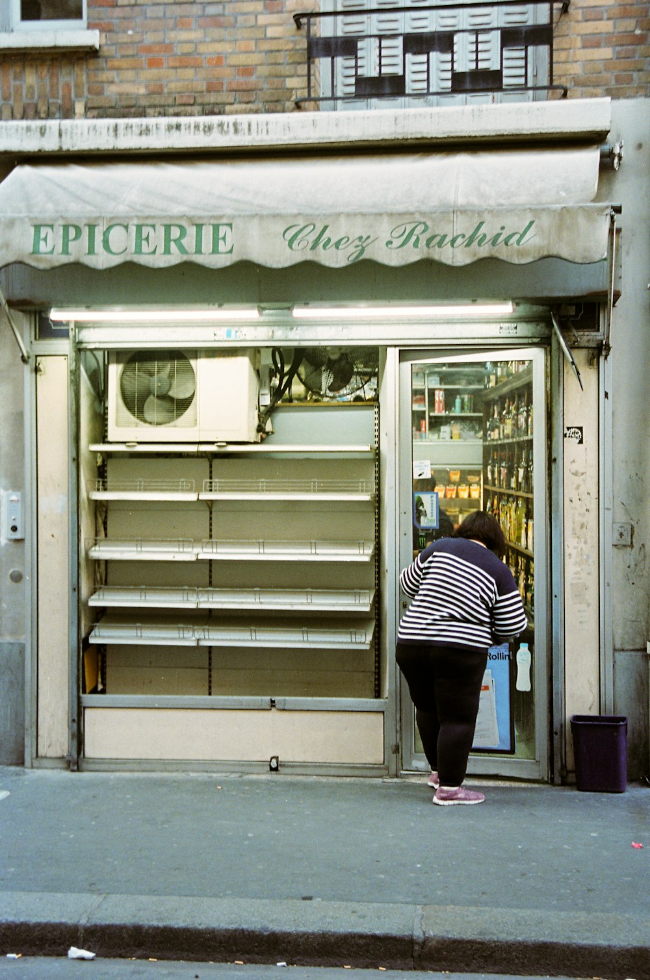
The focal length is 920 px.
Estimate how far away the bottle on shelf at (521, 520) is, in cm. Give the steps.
Edge pixels: (521, 497), (521, 546)
True span: about 34.0 cm
Apparent span = 546 - 497 = 49 px
Distance = focal length * true span / apparent span = 920 * 34.0 / 49 = 638.4 cm
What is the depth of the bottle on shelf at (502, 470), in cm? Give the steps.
Edge pixels: (503, 451), (502, 488)
True span: about 25.7 cm
Apparent span = sqrt((503 - 502)^2 + (488 - 451)^2) = 37 px
Distance = focal length * true span / apparent span = 920 * 25.7 / 37 = 639.0 cm
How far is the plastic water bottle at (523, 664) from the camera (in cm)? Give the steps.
Edge pixels: (523, 642), (523, 692)
True span: about 33.7 cm
Apparent span = 692 - 642 = 50 px
Distance = focal length * true span / apparent span = 920 * 33.7 / 50 = 620.1 cm
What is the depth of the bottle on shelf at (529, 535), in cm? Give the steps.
Edge pixels: (530, 518), (529, 551)
True span: about 22.6 cm
Apparent span = sqrt((530 - 529)^2 + (551 - 518)^2) = 33 px
Distance = focal length * true span / apparent span = 920 * 22.6 / 33 = 630.1 cm
